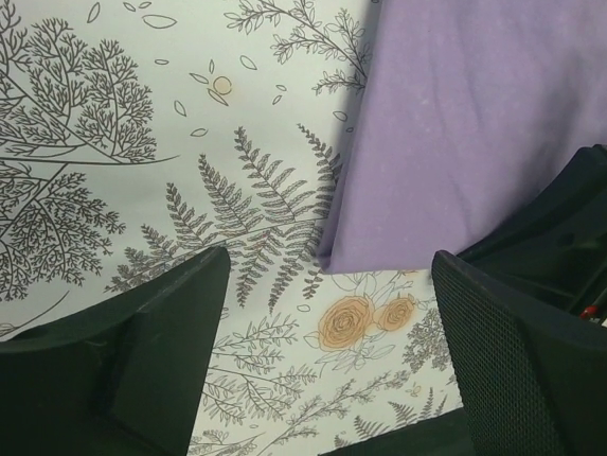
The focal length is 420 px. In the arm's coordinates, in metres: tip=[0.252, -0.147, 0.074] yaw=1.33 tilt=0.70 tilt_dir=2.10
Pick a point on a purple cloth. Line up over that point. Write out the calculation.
Purple cloth: at (502, 44)
Where the gripper would land: (261, 201)
Offset right in the image ≈ 0.147 m
Offset up in the image ≈ 0.067 m
Image right, in the arm's axes = (cos(yaw), sin(yaw)) = (cos(1.33), sin(1.33)) = (0.238, 0.971)
Image up, in the arm's axes = (-sin(yaw), cos(yaw)) = (-0.971, 0.238)
Move = offset right × image right + offset up × image up = 0.147 × (0.238, 0.971) + 0.067 × (-0.971, 0.238) = (-0.030, 0.159) m
Target = tip + move = (0.252, -0.147) + (-0.030, 0.159) = (0.222, 0.012) m
Length of the move = √((-0.030)² + 0.159²) = 0.162 m
Lined up to begin with (within 0.02 m)? 0.162 ≥ 0.02, so no
